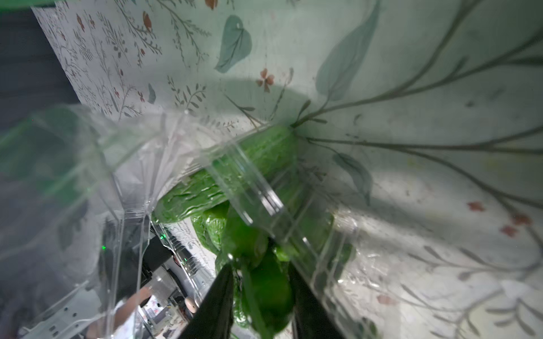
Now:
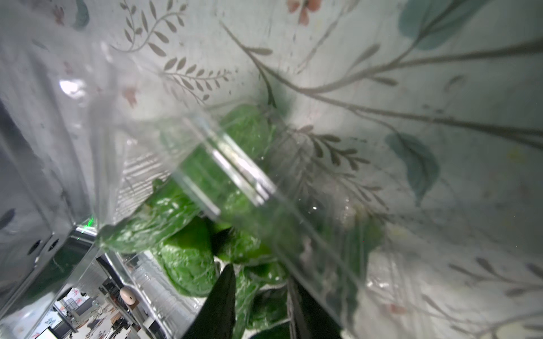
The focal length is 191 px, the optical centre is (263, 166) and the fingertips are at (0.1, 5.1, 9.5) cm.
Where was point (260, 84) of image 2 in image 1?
[252, 128]
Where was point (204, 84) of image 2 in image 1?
[221, 131]
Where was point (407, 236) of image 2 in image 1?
[371, 231]
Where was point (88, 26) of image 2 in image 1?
[155, 101]
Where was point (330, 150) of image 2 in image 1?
[303, 168]
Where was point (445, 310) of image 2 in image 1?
[423, 299]
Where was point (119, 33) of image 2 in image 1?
[172, 104]
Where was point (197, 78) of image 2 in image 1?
[217, 127]
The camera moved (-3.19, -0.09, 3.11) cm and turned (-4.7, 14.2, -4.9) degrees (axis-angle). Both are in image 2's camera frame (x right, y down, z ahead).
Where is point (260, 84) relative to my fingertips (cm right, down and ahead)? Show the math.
Same point in image 1: (252, 128)
Lens distortion: small
Corrected for the turn = (252, 128) rotated by (4.7, -14.2, 4.9) degrees = (206, 106)
Parallax in x = 206 - 260 = -54 px
Pixels from centre = 206 - 263 = -57 px
Depth = (focal length · move right - pixels from centre · move ahead) / parallax = (191 · (-3.19) - (-57) · 3.11) / (-54) = (-609.29 - (-177.27)) / (-54) = -432.02 / (-54) = 8.0 cm
Right of the camera ≈ -0.1 cm
Down from the camera ≈ -3.2 cm
Offset = (right, down, depth) - fingertips = (-0.1, -3.2, 8.0) - (0.1, 5.1, 9.5) = (-0.2, -8.3, -1.5) cm
Between the fingers? no
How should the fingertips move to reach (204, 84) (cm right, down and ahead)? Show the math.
Same point in image 1: (221, 131)
Lens distortion: small
Corrected for the turn = (221, 131) rotated by (4.7, -14.2, 4.9) degrees = (170, 104)
Parallax in x = 170 - 204 = -34 px
Pixels from centre = 170 - 263 = -93 px
Depth = (focal length · move right - pixels from centre · move ahead) / parallax = (191 · (-3.19) - (-93) · 3.11) / (-34) = (-609.29 - (-289.23)) / (-34) = -320.06 / (-34) = 9.4 cm
Right of the camera ≈ -2.9 cm
Down from the camera ≈ -3.8 cm
Offset = (right, down, depth) - fingertips = (-2.9, -3.8, 9.4) - (0.1, 5.1, 9.5) = (-3.0, -8.9, -0.1) cm
Between the fingers? no
